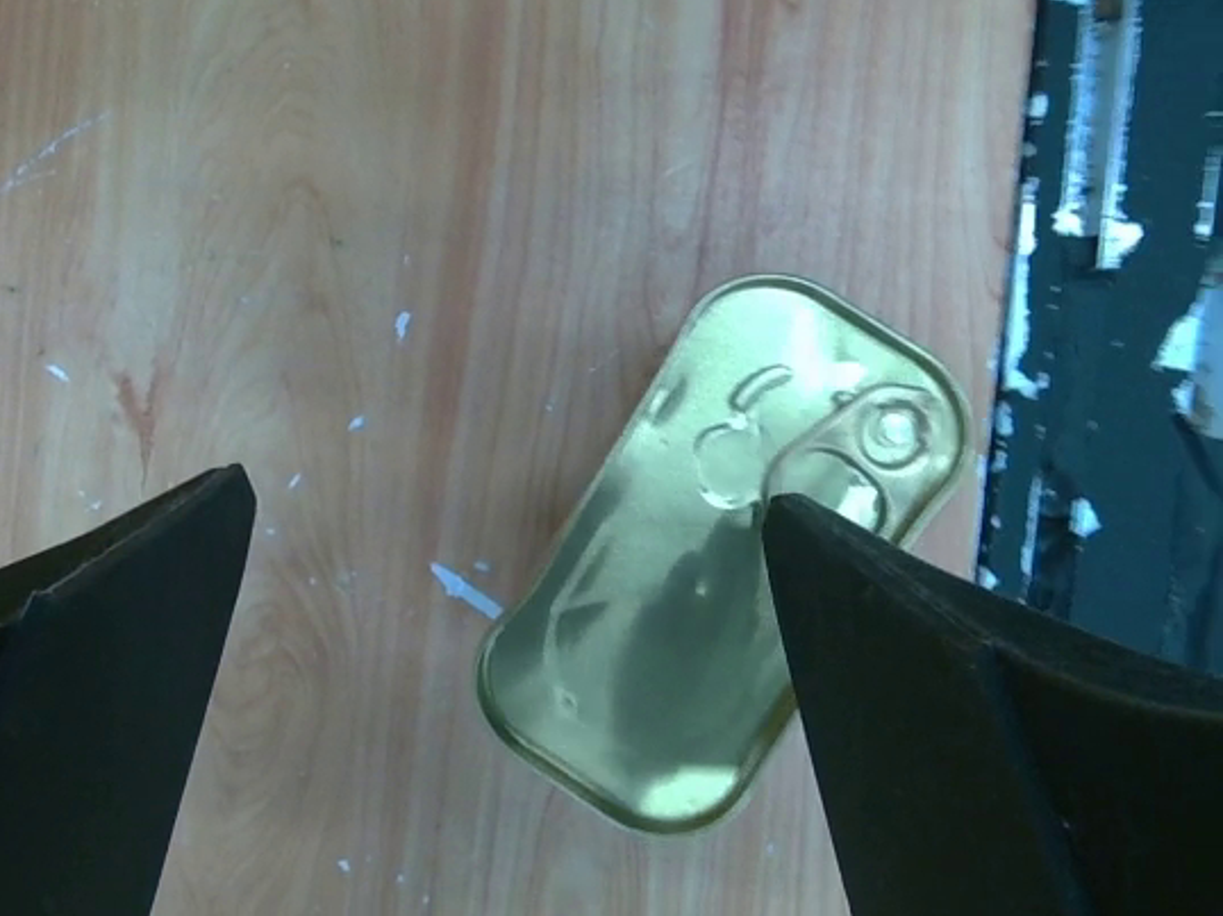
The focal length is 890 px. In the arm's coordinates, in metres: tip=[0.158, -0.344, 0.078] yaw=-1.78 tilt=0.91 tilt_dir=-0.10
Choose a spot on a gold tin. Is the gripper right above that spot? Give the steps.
Gold tin: at (635, 678)
Where the gripper would land: (545, 477)
Gap right in the picture ~ 0.022 m
Gap up in the picture ~ -0.032 m
Picture right, in the arm's axes = (cos(yaw), sin(yaw)) = (cos(-1.78), sin(-1.78)) = (-0.208, -0.978)
Picture up, in the arm's axes = (-sin(yaw), cos(yaw)) = (0.978, -0.208)
Move = gap right * picture right + gap up * picture up = 0.022 * (-0.208, -0.978) + (-0.032) * (0.978, -0.208) = (-0.036, -0.015) m
Goal = tip + move = (0.158, -0.344) + (-0.036, -0.015) = (0.122, -0.359) m
Distance to move = sqrt((-0.036)**2 + (-0.015)**2) = 0.039 m
Lined up (within 0.02 m)? 0.039 >= 0.02, so no
